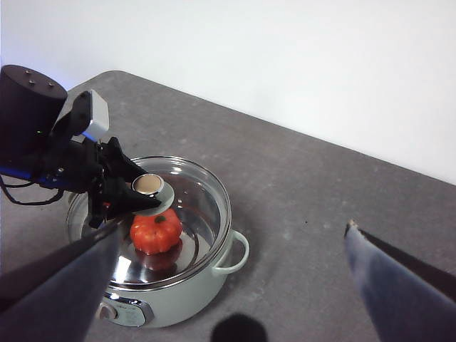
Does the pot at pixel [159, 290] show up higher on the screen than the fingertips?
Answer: no
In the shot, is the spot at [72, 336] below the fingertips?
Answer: yes
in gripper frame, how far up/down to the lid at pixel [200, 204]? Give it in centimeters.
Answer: 18.8cm down
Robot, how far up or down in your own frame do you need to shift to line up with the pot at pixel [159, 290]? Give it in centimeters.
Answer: 21.5cm down
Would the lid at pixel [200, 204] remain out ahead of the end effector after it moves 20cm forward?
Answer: yes
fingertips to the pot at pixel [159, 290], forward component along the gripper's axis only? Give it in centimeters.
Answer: 20.8cm
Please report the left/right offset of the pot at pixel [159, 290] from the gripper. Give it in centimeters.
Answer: 9.3cm left
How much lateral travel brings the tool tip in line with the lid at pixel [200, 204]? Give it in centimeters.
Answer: 5.7cm left
